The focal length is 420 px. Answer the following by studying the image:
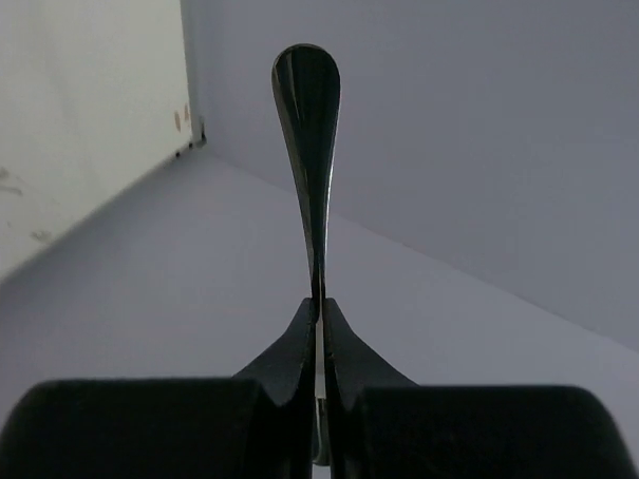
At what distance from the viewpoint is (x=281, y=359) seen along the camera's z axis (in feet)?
0.282

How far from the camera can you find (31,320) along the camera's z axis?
0.449 metres

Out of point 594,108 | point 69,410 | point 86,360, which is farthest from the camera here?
point 86,360

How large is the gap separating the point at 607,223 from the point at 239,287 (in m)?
0.430

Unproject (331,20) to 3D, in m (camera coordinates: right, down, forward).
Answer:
(0.013, -0.236, 0.447)

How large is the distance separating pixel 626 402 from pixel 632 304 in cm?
12.0

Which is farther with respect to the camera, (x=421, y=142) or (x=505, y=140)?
(x=421, y=142)

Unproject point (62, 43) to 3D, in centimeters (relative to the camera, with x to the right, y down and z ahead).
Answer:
(-23.0, -17.6, 37.2)

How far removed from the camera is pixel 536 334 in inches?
21.30

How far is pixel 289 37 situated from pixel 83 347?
0.414m

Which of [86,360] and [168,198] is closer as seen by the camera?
[86,360]

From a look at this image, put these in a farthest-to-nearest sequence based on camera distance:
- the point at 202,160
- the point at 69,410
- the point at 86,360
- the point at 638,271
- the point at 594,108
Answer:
the point at 202,160 → the point at 638,271 → the point at 86,360 → the point at 594,108 → the point at 69,410

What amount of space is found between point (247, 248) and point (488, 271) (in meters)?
0.331

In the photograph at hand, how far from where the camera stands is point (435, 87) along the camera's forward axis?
440 mm

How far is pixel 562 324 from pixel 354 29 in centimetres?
46.6

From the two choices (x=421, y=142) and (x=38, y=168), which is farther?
(x=421, y=142)

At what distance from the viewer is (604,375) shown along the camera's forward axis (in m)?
0.514

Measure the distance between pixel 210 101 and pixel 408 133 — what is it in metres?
0.296

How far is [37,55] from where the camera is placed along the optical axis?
1.169ft

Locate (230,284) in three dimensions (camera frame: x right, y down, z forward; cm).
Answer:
(-11.1, 5.6, 52.4)

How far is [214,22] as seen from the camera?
517 mm

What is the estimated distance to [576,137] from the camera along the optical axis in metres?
0.406

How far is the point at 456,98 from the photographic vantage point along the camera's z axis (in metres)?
0.437
